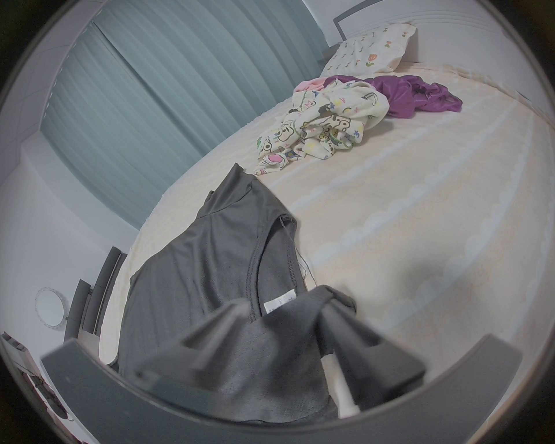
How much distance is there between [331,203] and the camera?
0.560 ft

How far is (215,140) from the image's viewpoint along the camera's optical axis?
1311 millimetres

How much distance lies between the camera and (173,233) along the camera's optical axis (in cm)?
39.4

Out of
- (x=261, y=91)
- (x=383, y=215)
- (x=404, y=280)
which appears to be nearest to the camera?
(x=404, y=280)

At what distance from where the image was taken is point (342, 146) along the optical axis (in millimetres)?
203

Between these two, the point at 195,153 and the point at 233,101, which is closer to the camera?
the point at 233,101

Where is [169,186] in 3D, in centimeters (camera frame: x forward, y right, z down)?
(153.5, -128.9, -43.6)

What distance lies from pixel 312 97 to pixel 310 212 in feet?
1.004

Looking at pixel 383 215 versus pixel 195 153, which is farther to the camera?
pixel 195 153

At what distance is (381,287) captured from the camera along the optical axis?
0.316ft

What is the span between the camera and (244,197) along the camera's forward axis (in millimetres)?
270

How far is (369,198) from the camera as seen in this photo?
0.147 metres

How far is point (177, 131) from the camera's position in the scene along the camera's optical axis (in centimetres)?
115.6

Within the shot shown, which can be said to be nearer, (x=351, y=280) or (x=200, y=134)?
(x=351, y=280)

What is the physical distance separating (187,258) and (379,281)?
0.953ft

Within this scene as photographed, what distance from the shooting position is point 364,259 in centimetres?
11.7

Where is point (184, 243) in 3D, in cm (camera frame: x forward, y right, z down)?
(28.9, -19.8, 4.5)

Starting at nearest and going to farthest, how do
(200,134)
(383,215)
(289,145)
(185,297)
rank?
(383,215) → (185,297) → (289,145) → (200,134)

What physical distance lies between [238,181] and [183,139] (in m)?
1.440

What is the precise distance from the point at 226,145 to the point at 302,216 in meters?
0.853

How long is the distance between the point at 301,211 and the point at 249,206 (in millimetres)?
95

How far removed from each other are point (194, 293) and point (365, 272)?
0.691 feet

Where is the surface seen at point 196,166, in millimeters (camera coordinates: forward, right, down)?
(990, -602, -415)
